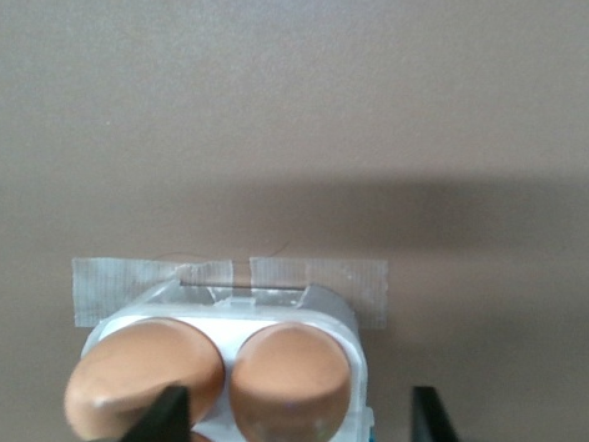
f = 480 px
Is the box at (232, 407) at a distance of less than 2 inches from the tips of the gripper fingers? Yes.
